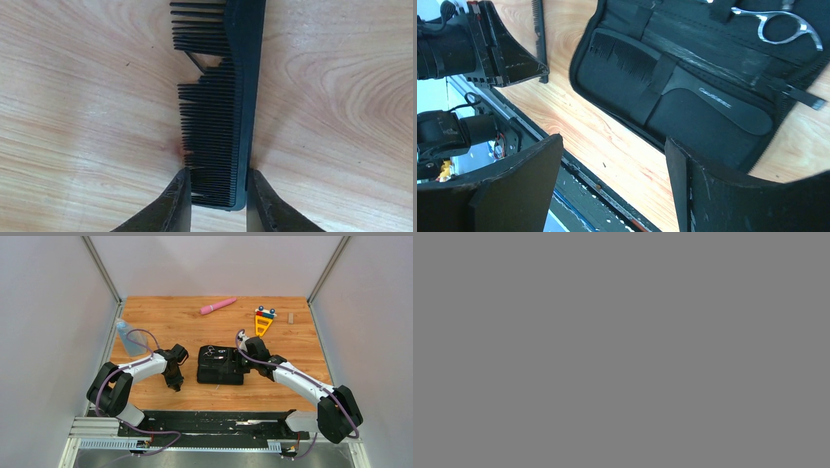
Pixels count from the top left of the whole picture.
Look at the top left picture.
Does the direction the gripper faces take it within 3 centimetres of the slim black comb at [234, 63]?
No.
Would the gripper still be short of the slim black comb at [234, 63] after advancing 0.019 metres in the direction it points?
No.
